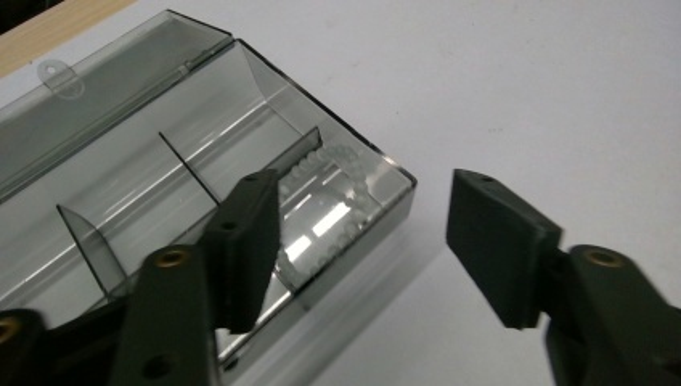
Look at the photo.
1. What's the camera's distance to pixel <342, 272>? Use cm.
14.5
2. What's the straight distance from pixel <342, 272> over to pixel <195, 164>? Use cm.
11.0
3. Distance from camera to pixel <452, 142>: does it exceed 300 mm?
No.
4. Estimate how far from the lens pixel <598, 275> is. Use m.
0.065
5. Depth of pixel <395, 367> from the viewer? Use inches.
5.7
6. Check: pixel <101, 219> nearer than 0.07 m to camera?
No.
